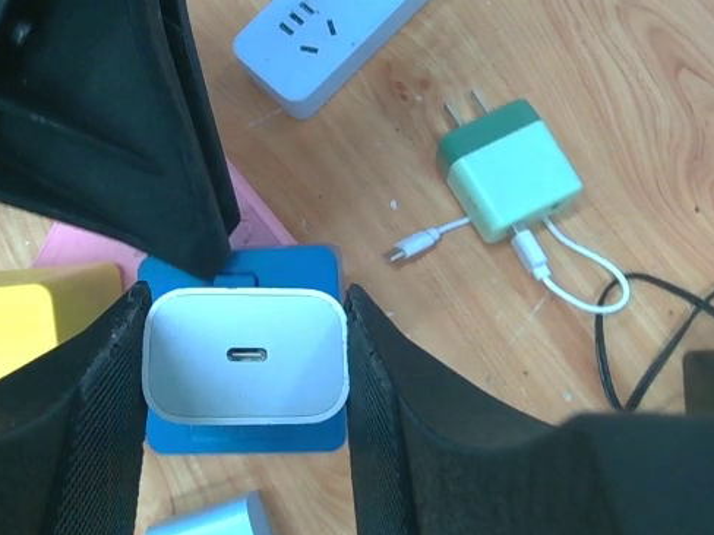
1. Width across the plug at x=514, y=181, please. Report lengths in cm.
4.3 cm
